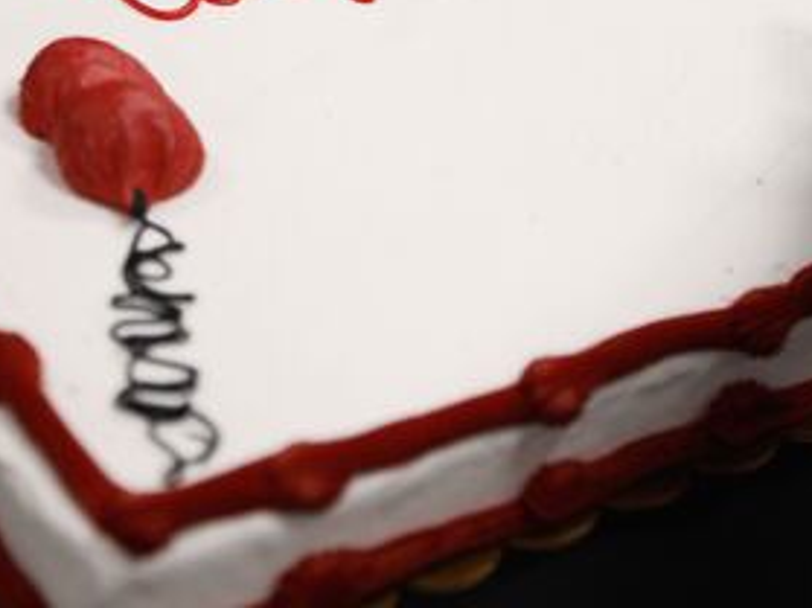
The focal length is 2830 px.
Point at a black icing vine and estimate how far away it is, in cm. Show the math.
Location: (152, 341)
Endpoints: (135, 193), (178, 481)
Apparent size = √((178 - 135)² + (481 - 193)²) = 291 px
Real size ≈ 7.1 cm
Distance from the camera = focal length · real size / apparent size = 2830 · 7.1 / 291 = 69.0 cm
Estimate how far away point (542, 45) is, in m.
0.820
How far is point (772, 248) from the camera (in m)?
0.771
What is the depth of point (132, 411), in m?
0.681
